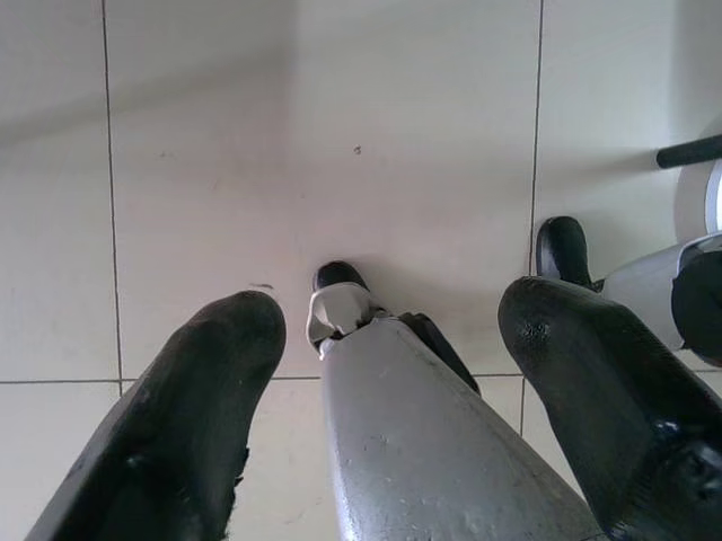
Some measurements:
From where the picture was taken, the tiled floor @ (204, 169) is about 64.7 centimetres away.
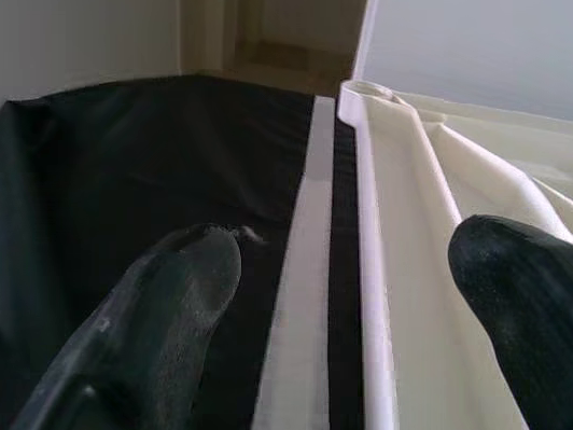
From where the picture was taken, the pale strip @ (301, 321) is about 18.9 centimetres away.
